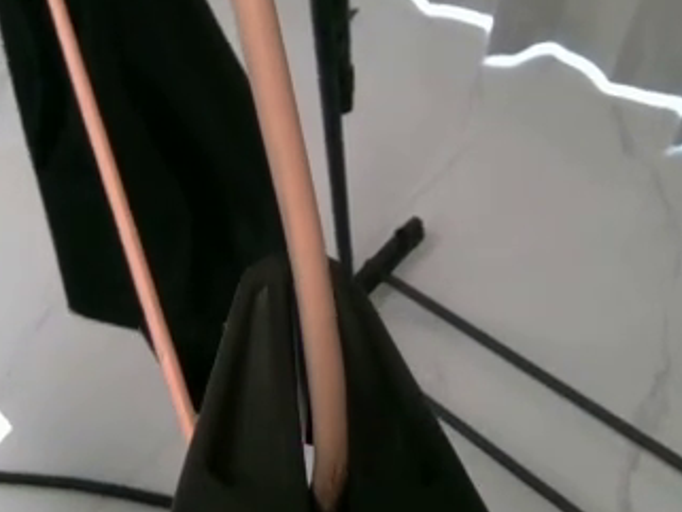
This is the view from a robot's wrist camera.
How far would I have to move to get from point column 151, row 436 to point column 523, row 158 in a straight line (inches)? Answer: Roughly 34.2 inches in a straight line.
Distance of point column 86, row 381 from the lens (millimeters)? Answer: That's 1140 millimeters.
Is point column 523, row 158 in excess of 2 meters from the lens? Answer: no
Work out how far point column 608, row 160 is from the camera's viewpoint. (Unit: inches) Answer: I'd estimate 54.3 inches.
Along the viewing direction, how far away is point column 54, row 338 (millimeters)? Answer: Its depth is about 1186 millimeters.
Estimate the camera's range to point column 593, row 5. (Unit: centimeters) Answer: Looks like 140.2 centimeters.
